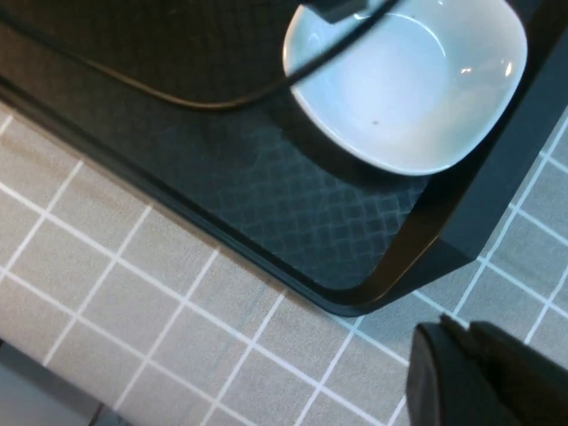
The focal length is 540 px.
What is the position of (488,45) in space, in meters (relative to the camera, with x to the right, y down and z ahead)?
(0.121, -0.099, 0.328)

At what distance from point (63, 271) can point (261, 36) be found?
18.6 centimetres

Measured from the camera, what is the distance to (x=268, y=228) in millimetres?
326

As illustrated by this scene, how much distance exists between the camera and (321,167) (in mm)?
333

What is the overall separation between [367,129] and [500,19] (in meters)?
0.099

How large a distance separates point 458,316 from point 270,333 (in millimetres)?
118

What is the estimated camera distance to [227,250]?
32.3cm

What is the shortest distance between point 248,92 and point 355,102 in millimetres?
67

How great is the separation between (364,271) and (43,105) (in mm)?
216

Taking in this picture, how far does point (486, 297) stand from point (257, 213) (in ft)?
0.501

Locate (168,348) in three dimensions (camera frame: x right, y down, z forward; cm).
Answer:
(-6.8, 8.0, 31.4)

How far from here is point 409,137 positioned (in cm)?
33.5

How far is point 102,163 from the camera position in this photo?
316 mm

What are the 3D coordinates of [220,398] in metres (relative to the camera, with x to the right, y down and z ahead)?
(-0.038, 0.110, 0.316)

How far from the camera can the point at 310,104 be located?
12.44 inches

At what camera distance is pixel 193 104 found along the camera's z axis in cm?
32.4

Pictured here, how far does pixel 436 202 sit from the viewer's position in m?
0.325

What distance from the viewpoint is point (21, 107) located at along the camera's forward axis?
1.019 feet
